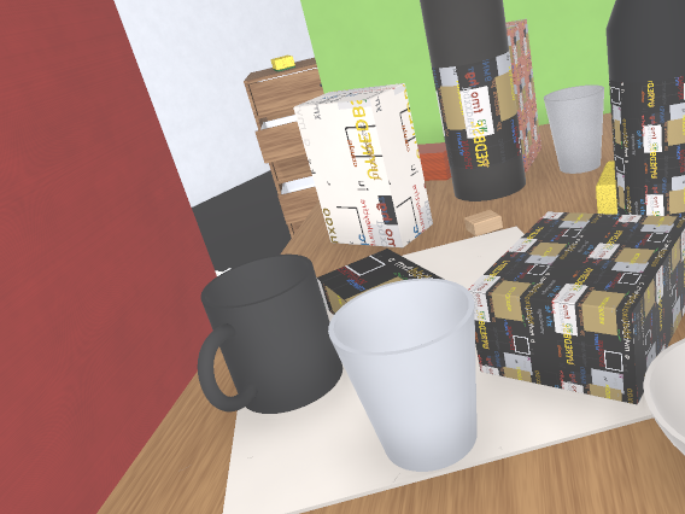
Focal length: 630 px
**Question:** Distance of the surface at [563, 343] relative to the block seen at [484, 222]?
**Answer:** 28.3 cm

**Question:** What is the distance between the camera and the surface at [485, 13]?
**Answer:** 65.6 cm

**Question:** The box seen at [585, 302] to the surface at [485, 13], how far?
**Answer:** 41.2 cm

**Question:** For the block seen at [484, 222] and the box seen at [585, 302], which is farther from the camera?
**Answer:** the block

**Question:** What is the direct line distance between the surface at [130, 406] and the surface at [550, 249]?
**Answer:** 73.0 cm

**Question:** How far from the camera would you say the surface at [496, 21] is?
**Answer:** 66.5 cm

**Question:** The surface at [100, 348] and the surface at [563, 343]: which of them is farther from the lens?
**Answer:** the surface at [100, 348]

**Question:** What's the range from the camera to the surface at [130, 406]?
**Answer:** 95.1 cm

